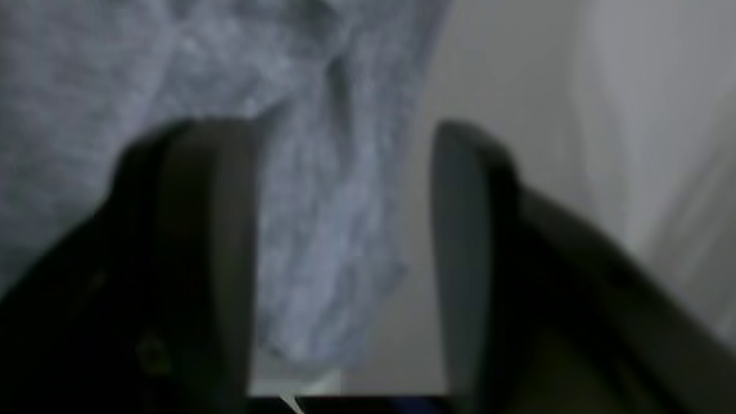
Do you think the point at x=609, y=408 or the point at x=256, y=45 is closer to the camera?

point at x=609, y=408

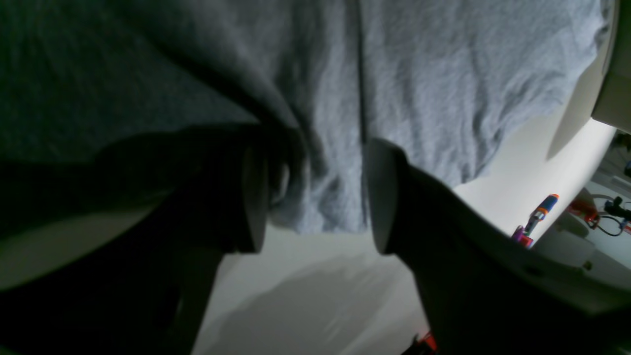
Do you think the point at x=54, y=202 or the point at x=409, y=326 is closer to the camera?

point at x=54, y=202

